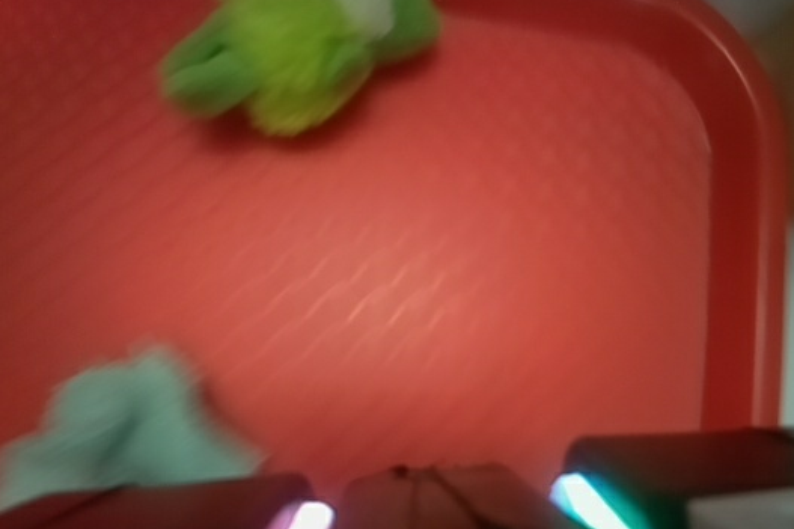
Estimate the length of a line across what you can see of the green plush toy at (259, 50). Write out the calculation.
Real size ≈ 6.4 cm
Opposite edges: (172, 50), (421, 50)
Size in pixels = 421 − 172 = 249 px
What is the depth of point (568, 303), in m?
0.154
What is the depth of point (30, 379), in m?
0.132
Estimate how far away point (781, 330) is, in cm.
14.7
